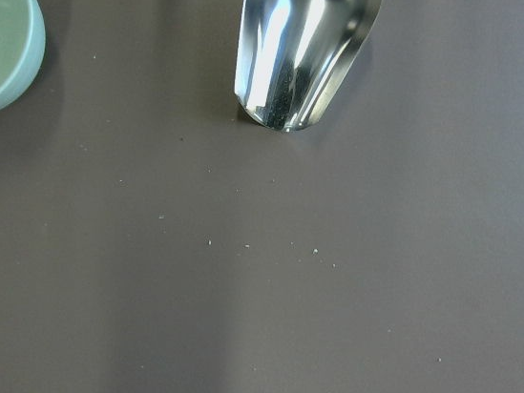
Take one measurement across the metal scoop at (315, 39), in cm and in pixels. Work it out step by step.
True span ≈ 8.7 cm
Edge pixels: (241, 30), (360, 45)
Span in the image = √((360 - 241)² + (45 - 30)²) = 120 px
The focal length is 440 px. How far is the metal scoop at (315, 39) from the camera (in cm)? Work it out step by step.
Depth = focal length × true span / span in the image = 440 × 8.7 / 120 = 31.9 cm
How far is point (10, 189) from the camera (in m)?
0.34
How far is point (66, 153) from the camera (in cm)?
34.5
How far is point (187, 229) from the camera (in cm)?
33.8
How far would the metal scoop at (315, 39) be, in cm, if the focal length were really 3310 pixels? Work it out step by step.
Depth = focal length × true span / span in the image = 3310 × 8.7 / 120 = 240.0 cm
